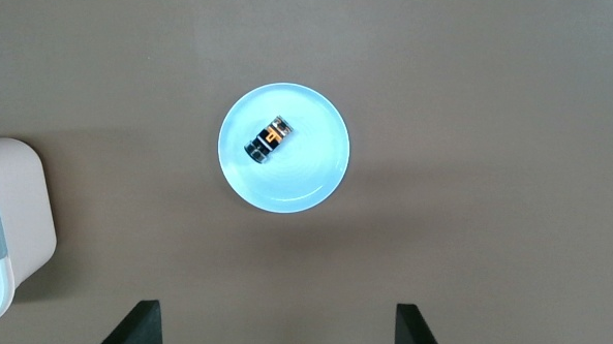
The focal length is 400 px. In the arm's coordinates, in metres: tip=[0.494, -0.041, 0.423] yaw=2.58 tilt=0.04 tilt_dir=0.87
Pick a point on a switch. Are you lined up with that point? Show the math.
Switch: at (269, 138)
Going straight down, the gripper lands at: (299, 163)
Error right in the picture ≈ -0.041 m
Error up in the picture ≈ 0.039 m
Picture right, in the arm's axes = (cos(yaw), sin(yaw)) = (cos(2.58), sin(2.58)) = (-0.846, 0.533)
Picture up, in the arm's axes = (-sin(yaw), cos(yaw)) = (-0.533, -0.846)
Move = error right × picture right + error up × picture up = -0.041 × (-0.846, 0.533) + 0.039 × (-0.533, -0.846) = (0.014, -0.055) m
Target = tip + move = (0.494, -0.041) + (0.014, -0.055) = (0.508, -0.096) m
Distance to move = √(0.014² + (-0.055)²) = 0.057 m
Lined up (within 0.02 m)? 0.057 ≥ 0.02, so no
